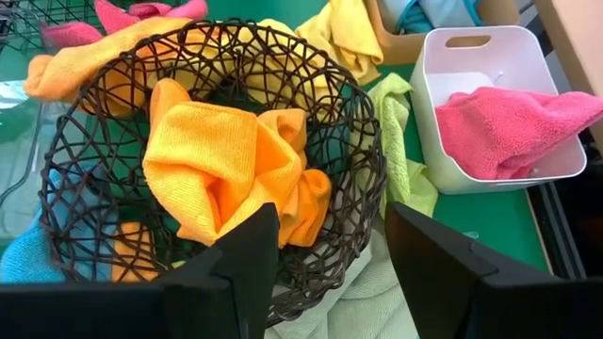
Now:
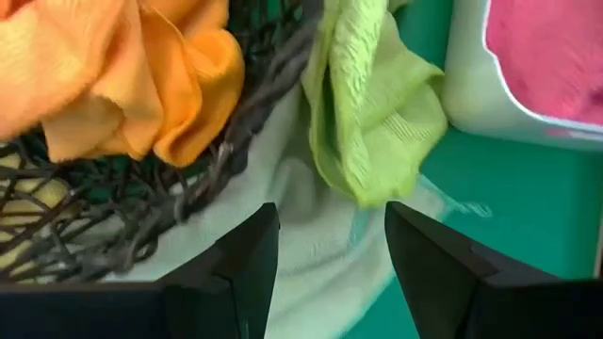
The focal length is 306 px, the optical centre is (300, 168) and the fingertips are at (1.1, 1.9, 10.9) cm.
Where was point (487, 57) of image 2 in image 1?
[447, 156]
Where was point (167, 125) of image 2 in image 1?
[298, 224]
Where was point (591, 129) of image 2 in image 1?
[505, 181]
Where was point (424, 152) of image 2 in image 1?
[431, 208]
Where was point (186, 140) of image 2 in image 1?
[309, 230]
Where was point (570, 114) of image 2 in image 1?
[492, 176]
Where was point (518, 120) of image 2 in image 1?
[470, 183]
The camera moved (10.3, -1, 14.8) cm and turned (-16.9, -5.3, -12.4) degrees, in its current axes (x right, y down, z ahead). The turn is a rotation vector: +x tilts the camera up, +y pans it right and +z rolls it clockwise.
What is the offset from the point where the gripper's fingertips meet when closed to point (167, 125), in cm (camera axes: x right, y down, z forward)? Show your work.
Same point in image 1: (298, 224)
Lens distortion: small
Corrected for the turn = (298, 224) rotated by (16.9, 5.3, 12.4) degrees = (324, 135)
Disparity in x = 324 - 167 = 157 px
Pixels from centre = 324 - 300 = 24 px
Depth = (focal length * move right - pixels from centre * move ahead) / disparity = (306 * 10.3 - 24 * 14.8) / 157 = (3151.8 - 355.2) / 157 = 2796.6 / 157 = 17.8 cm
Right of the camera = (x - centre x) * depth / focal length = (167 - 300) * 17.8 / 306 = -7.7 cm
Down from the camera = (y - centre y) * depth / focal length = (125 - 168) * 17.8 / 306 = -2.5 cm
From the fingertips = (right, down, depth) - fingertips = (-7.7, -2.5, 17.8) - (1.1, 1.9, 10.9) = (-8.8, -4.4, 6.9) cm
Between the fingers? no
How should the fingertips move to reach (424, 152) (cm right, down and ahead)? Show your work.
Same point in image 1: (431, 208)
Lens distortion: small
Corrected for the turn = (431, 208) rotated by (16.9, 5.3, 12.4) degrees = (462, 149)
Disparity in x = 462 - 424 = 38 px
Pixels from centre = 462 - 300 = 162 px
Depth = (focal length * move right - pixels from centre * move ahead) / disparity = (306 * 10.3 - 162 * 14.8) / 38 = (3151.8 - 2397.6) / 38 = 754.2 / 38 = 19.8 cm
Right of the camera = (x - centre x) * depth / focal length = (424 - 300) * 19.8 / 306 = 8.0 cm
Down from the camera = (y - centre y) * depth / focal length = (152 - 168) * 19.8 / 306 = -1.0 cm
From the fingertips = (right, down, depth) - fingertips = (8.0, -1.0, 19.8) - (1.1, 1.9, 10.9) = (6.9, -2.9, 8.9) cm
Between the fingers? no
